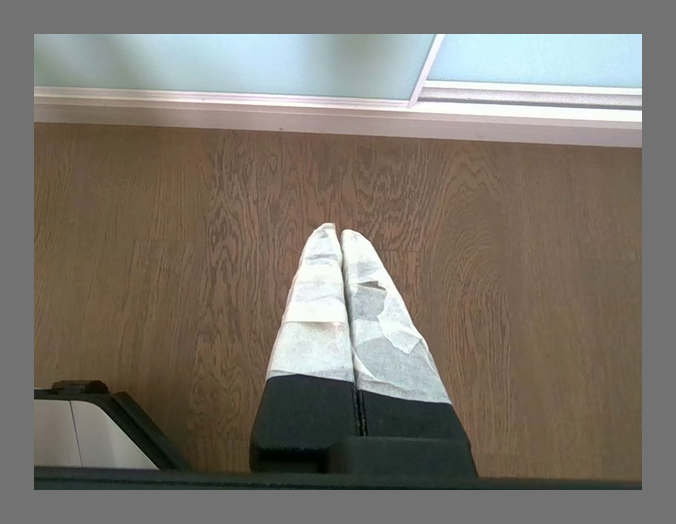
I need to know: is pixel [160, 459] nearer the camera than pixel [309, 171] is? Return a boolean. True
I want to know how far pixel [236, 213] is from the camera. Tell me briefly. Close to 72.2 cm.
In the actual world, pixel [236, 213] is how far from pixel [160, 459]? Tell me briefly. That's roughly 43.0 cm.
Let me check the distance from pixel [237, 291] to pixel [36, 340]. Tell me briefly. About 34.8 cm apart.
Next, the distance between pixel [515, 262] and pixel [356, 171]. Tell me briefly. Roughly 32.4 cm in a straight line.
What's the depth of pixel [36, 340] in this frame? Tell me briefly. 63.7 cm or so.
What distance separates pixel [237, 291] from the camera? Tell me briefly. 69.1 cm, roughly.
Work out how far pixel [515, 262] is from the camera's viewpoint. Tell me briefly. Maybe 75.1 cm.
